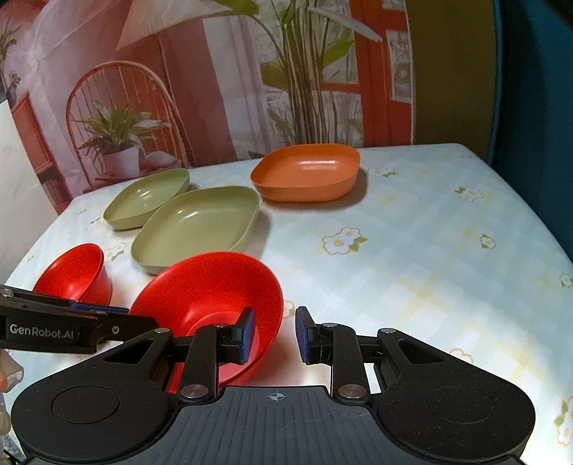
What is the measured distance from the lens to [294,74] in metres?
0.430

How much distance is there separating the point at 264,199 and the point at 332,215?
10.2 cm

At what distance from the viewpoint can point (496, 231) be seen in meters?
0.239

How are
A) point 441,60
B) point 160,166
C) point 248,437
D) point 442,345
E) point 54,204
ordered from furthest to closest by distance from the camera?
point 54,204, point 160,166, point 441,60, point 442,345, point 248,437

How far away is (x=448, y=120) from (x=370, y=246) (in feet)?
1.333

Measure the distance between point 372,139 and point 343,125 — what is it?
0.067 m

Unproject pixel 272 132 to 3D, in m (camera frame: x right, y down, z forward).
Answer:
(-0.013, -0.254, 0.529)

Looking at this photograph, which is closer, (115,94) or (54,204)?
(115,94)

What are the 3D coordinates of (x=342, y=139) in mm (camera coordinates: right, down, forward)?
(130, -230, 504)

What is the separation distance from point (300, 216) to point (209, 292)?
16.2cm

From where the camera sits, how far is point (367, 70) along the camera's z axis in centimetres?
39.7

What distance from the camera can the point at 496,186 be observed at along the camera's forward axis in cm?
30.9

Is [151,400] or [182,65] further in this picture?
[182,65]

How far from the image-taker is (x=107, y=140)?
579 millimetres

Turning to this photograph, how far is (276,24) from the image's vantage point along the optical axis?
0.359 metres

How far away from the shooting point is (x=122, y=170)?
643 mm

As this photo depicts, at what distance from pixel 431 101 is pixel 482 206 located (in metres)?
0.275

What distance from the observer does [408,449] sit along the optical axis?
3.7 centimetres

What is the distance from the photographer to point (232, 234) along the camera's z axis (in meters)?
0.305

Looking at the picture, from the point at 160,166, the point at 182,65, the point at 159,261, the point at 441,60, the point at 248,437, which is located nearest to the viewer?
the point at 248,437

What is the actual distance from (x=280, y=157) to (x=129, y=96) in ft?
1.399

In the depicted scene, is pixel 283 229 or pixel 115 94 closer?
pixel 283 229

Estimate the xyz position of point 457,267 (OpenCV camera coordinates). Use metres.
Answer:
(0.170, 0.014, 0.216)
